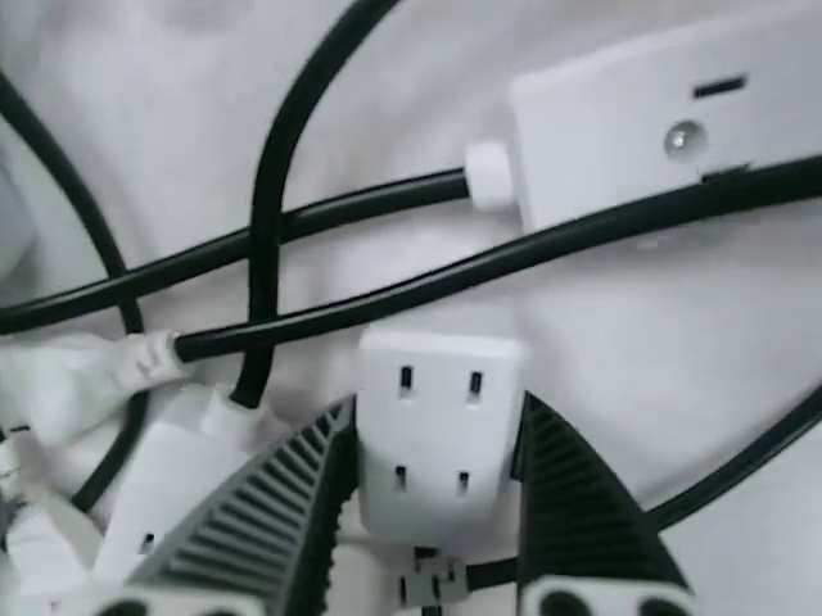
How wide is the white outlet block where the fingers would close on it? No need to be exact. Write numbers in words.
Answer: three centimetres
